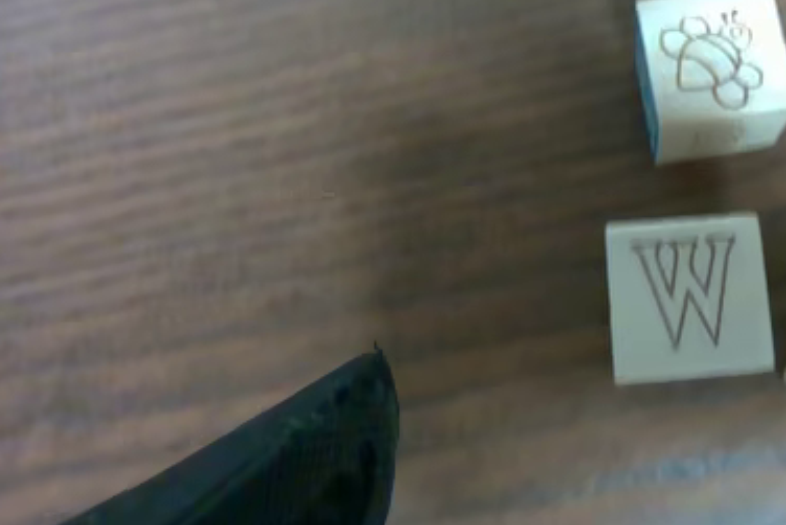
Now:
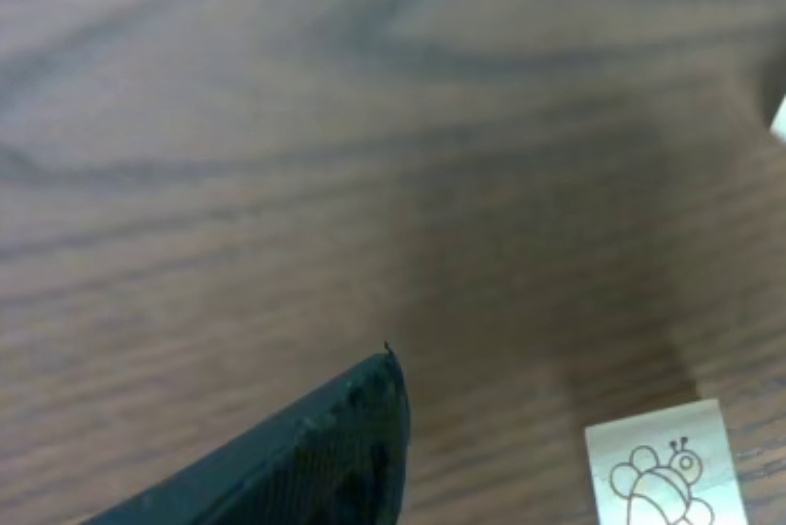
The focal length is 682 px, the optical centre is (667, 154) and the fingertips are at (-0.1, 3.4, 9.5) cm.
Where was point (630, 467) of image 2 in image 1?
[681, 33]
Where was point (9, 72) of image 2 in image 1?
out of view
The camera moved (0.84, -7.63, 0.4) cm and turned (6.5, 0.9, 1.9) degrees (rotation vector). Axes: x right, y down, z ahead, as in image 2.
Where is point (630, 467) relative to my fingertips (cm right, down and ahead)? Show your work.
Same point in image 1: (681, 33)
Lens distortion: small
With the camera's turn undone = (681, 33) rotated by (-6.5, -0.9, -1.9) degrees = (667, 111)
Disparity in y = 111 − 467 = -356 px
Pixels from centre = 111 − 154 = -43 px
Depth = (focal length × move down − pixels from centre × move ahead) ÷ disparity = (682 × (-7.63) − (-43) × 0.4) ÷ (-356) = (-5203.66 − (-17.2)) ÷ (-356) = -5186.46 ÷ (-356) = 14.6 cm
Right of the camera = (x − centre x) × depth ÷ focal length = (630 − 667) × 14.6 ÷ 682 = -0.8 cm
Down from the camera = (y − centre y) × depth ÷ focal length = (467 − 154) × 14.6 ÷ 682 = 6.7 cm
From the fingertips = (right, down, depth) − fingertips = (-0.8, 6.7, 14.6) − (-0.1, 3.4, 9.5) = (-0.7, 3.3, 5.1) cm
Between the fingers? no
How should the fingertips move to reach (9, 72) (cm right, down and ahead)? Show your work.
Same point in image 1: out of view, so can't triangulate
Depth by eye ≈ 20.3 cm
Right of the camera ≈ -19.9 cm
Down from the camera ≈ -2.5 cm
From the fingertips = (right, down, depth) − fingertips = (-19.9, -2.5, 20.3) − (-0.1, 3.4, 9.5) = (-19.8, -5.9, 10.8) cm
Between the fingers? no
